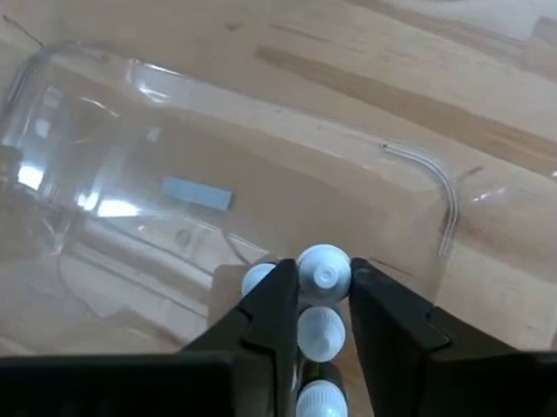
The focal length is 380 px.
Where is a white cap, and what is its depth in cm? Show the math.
Location: (322, 400)
Endpoints: (298, 398), (345, 398)
Size in pixels = 345 − 298 = 47 px
Actual size ≈ 1.7 cm
Distance = focal length × actual size / size in pixels = 380 × 1.7 / 47 = 13.7 cm
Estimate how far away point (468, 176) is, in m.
0.17
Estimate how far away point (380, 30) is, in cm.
18.0
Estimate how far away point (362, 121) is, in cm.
17.7
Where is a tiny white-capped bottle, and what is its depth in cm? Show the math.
Location: (324, 262)
Endpoints: (322, 244), (327, 304)
Size in pixels = √((327 − 322)² + (304 − 244)²) = 60 px
Actual size ≈ 1.6 cm
Distance = focal length × actual size / size in pixels = 380 × 1.6 / 60 = 10.1 cm
